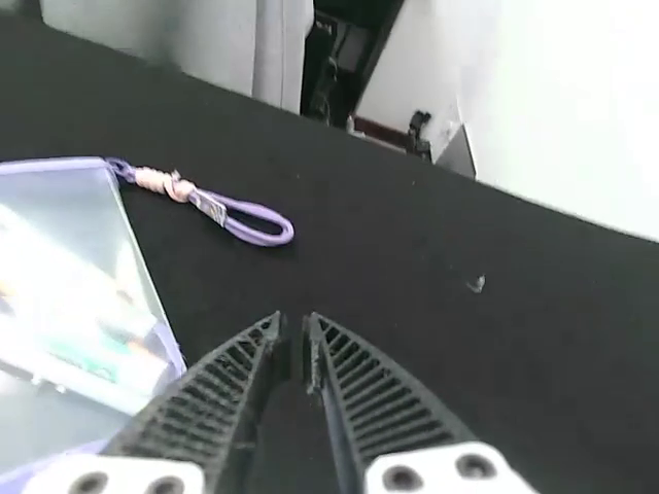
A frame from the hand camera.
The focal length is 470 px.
Please give distance of the pouch seen at (72, 298) from the point at (187, 76). Answer in millimetres.
Answer:
291
If you measured straight from the point at (222, 221) to the point at (234, 290) with a ruler, what would you get in millimetres?
Answer:
62
How much farther from the camera is the point at (230, 257) than the pouch seen at (72, 298) in millimetres?
Answer:
64
How far into the scene is the point at (187, 76), counting from the camera in millimetres?
Answer:
493
Okay, the point at (349, 241) versus the point at (234, 290): which one's closer to the camera?
Answer:
point at (234, 290)
From where this photo was taken, how far away is the point at (232, 210) in millimetres?
Answer:
391
